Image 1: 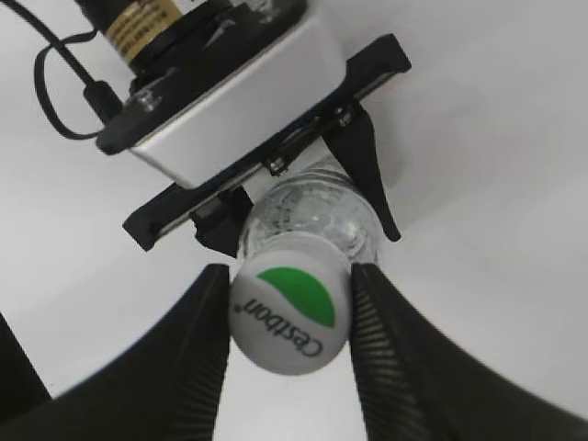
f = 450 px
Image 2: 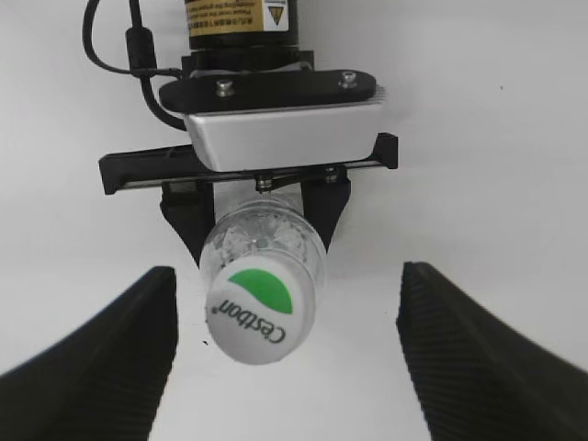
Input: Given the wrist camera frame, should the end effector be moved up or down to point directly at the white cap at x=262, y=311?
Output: down
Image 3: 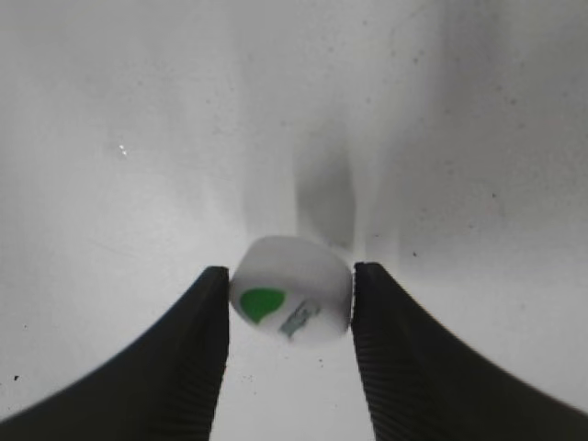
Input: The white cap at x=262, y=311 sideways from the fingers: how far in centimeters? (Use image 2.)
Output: 0.9 centimetres left
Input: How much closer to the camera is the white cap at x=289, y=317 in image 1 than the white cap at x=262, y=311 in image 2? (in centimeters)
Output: 2.6 centimetres
